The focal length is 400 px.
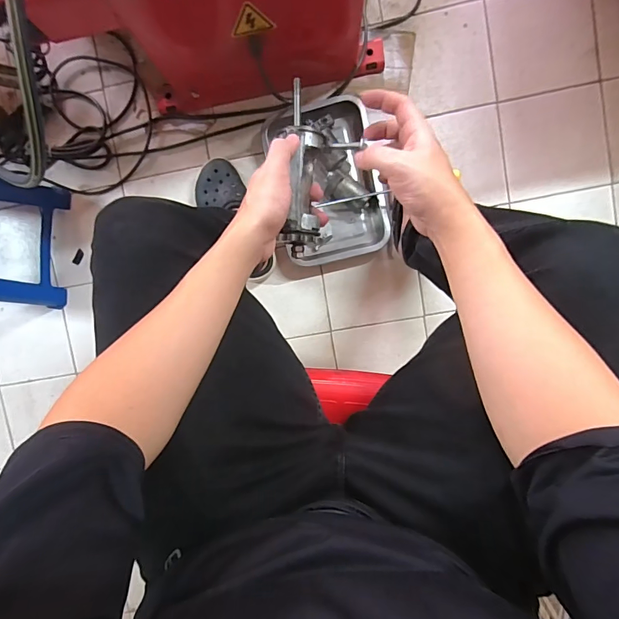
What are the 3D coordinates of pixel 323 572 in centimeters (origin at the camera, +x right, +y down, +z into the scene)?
(0.8, 16.6, 24.5)

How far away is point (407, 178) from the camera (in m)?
0.347

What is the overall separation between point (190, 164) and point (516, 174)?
2.261ft

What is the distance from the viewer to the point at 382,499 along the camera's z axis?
0.364 meters

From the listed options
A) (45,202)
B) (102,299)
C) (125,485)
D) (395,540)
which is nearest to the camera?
(125,485)

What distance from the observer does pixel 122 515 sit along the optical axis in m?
0.258

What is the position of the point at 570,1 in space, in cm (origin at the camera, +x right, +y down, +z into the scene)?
(52.0, -61.3, 86.0)

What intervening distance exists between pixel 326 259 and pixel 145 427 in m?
0.632

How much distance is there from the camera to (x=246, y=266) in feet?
1.195

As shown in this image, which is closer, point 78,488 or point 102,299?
point 78,488

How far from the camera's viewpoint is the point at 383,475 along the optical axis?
0.364 meters

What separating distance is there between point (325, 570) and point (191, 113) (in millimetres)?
908

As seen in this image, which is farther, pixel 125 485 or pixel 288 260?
pixel 288 260

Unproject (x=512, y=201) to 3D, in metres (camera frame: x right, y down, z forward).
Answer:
(0.417, -0.219, 0.861)

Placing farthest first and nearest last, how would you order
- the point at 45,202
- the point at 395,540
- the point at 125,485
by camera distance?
the point at 45,202, the point at 395,540, the point at 125,485

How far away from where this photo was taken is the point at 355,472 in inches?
14.67

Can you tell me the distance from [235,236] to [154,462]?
0.651 ft

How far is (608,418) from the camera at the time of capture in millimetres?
268

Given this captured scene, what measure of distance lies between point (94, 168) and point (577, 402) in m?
0.978

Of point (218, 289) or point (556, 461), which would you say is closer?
point (556, 461)

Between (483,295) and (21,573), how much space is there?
351mm

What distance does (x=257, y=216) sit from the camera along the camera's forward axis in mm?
354

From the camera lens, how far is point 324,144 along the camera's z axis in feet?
1.328
